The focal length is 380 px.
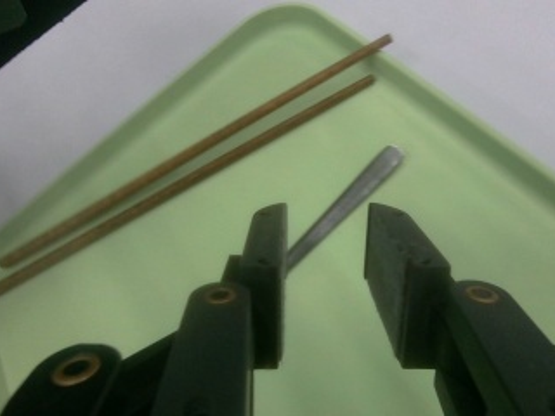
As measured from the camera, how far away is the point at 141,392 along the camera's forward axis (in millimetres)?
62

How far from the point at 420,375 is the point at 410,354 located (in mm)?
77

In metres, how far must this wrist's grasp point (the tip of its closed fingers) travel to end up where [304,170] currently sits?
0.080

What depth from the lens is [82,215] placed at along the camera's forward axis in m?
0.217

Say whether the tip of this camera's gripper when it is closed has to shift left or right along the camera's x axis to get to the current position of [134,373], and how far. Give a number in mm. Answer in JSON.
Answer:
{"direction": "left", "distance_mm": 37}

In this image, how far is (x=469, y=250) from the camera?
14.9 centimetres

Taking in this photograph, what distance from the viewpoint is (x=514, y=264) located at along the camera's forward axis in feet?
0.466

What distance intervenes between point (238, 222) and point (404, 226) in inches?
4.43

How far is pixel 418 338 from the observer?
2.93 inches

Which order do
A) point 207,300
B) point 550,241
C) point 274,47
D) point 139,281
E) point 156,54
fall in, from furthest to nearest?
point 156,54
point 274,47
point 139,281
point 550,241
point 207,300

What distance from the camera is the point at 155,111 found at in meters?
0.229

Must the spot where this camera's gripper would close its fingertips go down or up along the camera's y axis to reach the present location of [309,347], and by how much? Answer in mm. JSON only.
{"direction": "down", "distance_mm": 50}

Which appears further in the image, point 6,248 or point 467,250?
point 6,248

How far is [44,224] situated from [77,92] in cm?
9.6

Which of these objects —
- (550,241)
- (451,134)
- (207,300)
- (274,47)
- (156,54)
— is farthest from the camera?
(156,54)

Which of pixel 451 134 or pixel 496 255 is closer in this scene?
pixel 496 255

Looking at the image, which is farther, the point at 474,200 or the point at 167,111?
the point at 167,111

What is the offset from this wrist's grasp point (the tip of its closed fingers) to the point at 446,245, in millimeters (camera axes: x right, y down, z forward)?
(57, 7, 41)

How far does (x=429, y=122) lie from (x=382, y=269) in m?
0.113

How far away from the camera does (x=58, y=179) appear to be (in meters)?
0.223

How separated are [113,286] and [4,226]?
8.5 centimetres

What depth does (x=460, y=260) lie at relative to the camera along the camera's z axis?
0.149 metres

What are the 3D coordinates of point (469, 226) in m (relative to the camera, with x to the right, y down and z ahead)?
(0.079, 0.008, 0.152)

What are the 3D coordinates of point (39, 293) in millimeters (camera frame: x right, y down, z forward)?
(-132, 48, 212)

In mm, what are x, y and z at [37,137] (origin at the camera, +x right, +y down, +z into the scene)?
(-162, -48, 259)

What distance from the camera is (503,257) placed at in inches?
5.66

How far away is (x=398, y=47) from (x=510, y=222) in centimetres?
10.9
